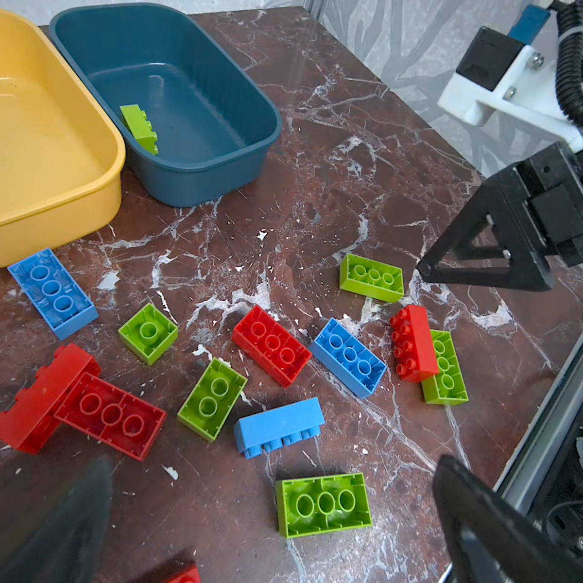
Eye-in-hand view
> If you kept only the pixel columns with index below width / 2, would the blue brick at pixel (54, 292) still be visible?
yes
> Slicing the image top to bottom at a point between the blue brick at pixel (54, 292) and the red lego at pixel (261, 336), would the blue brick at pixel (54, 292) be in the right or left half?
left
